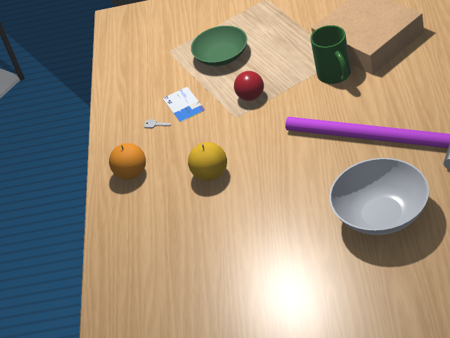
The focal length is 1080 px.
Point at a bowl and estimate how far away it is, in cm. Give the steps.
Pixel: (379, 196)
Edge pixels: (329, 196), (427, 196)
Span in pixels = 427 − 329 = 98 px
Physical span ≈ 15.8 cm
Distance from the camera = focal length × physical span / span in pixels = 1080 × 15.8 / 98 = 174.1 cm
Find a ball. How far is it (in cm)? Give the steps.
Pixel: (249, 86)
Edge pixels: (248, 71), (248, 101)
Span in pixels = 101 − 71 = 30 px
Physical span ≈ 5.5 cm
Distance from the camera = focal length × physical span / span in pixels = 1080 × 5.5 / 30 = 198.0 cm
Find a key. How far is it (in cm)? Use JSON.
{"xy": [155, 123], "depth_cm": 205.6}
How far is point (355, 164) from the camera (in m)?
1.808
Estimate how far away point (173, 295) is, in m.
1.751
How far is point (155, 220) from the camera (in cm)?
187.8
